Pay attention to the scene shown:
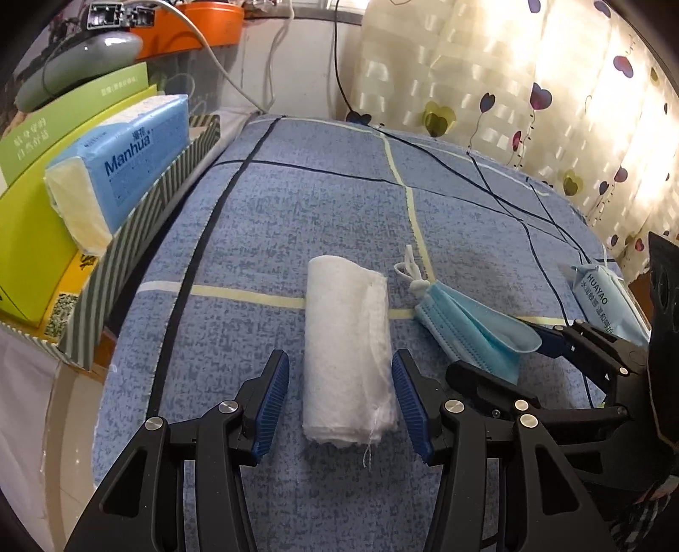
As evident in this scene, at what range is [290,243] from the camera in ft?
0.567

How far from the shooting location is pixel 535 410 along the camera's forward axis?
0.259 ft

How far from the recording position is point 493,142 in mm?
397

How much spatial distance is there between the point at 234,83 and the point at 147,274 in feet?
1.521

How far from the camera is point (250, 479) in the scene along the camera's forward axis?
0.282 feet

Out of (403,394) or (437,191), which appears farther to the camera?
(437,191)

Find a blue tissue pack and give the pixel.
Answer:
[123,170]

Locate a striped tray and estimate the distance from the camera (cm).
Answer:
(140, 237), 15.2 cm

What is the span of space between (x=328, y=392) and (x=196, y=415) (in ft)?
0.208

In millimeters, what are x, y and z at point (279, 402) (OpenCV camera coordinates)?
(-23, 45, 94)

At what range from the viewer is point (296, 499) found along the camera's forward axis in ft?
0.280

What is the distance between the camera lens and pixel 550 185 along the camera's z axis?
447mm

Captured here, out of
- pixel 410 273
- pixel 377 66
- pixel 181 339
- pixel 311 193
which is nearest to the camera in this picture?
pixel 181 339

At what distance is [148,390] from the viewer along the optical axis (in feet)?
0.314

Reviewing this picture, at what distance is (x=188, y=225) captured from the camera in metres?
0.163

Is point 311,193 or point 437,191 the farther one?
point 437,191

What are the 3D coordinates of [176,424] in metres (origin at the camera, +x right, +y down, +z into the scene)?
(-0.054, 0.045, 0.066)

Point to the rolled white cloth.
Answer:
(345, 348)

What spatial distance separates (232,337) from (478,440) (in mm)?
118

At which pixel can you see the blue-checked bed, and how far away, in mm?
[296, 204], 199 mm

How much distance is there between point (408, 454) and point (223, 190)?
225mm
